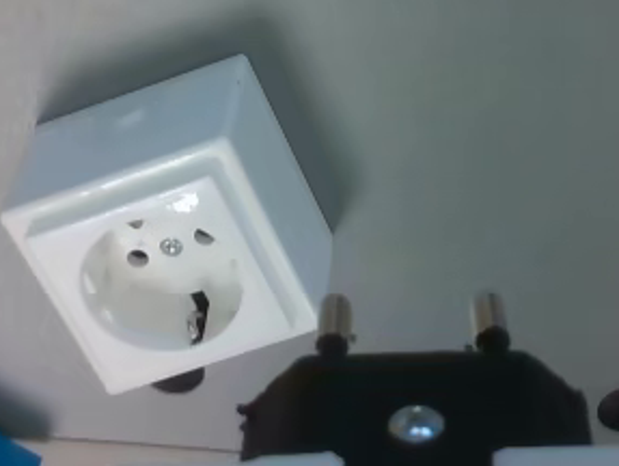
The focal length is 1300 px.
- Pixel [598, 225] and pixel [201, 210]: which one is nearer to the camera?
a: pixel [201, 210]
b: pixel [598, 225]
- a
- How much distance lies between pixel [52, 199] and pixel [156, 59], point to point?
a: 0.050 meters
b: 0.099 meters
- a
- Depth estimate for pixel [156, 59], please.
a: 0.161 meters
b: 0.341 meters
c: 0.234 meters
d: 0.111 meters
- b
- Depth estimate for pixel [572, 108], please.
a: 0.186 meters
b: 0.344 meters
c: 0.054 meters
d: 0.101 meters
- b
- Depth reading at pixel [393, 70]?
a: 0.187 meters
b: 0.339 meters
- b
